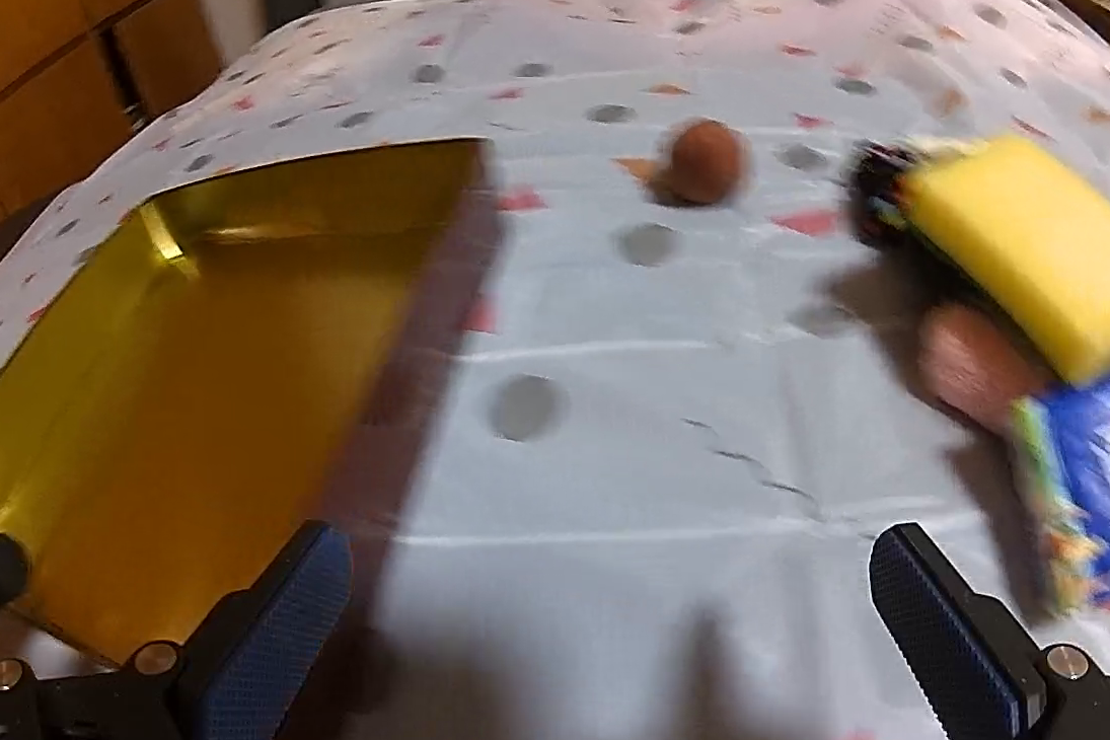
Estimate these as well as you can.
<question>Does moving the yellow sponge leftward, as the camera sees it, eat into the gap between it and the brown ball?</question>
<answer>yes</answer>
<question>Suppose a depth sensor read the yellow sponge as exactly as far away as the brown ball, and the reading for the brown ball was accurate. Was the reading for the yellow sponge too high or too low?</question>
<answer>too high</answer>
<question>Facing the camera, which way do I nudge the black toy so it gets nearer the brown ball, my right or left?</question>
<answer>right</answer>
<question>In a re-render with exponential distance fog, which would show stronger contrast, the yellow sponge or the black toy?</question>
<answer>the yellow sponge</answer>
